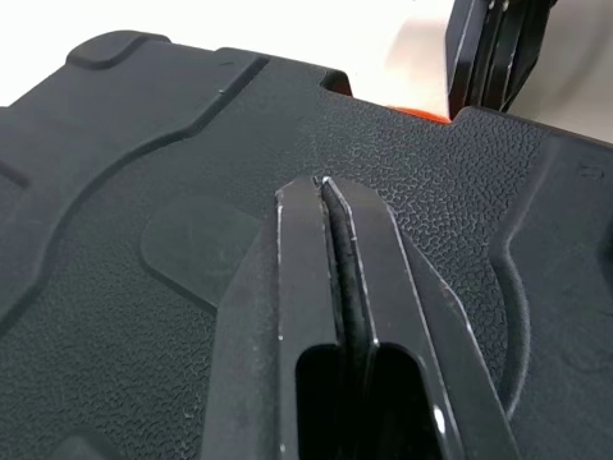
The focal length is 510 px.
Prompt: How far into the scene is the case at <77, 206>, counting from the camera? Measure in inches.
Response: Depth: 5.4in.

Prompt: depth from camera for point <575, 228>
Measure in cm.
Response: Around 10.7cm.

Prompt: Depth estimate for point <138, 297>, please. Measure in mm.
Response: Approximately 114mm.

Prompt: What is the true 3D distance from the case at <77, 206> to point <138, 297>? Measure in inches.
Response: Estimated: 1.6in.

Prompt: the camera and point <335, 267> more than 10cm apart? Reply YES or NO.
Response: NO

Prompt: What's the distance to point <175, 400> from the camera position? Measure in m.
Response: Roughly 0.098m.

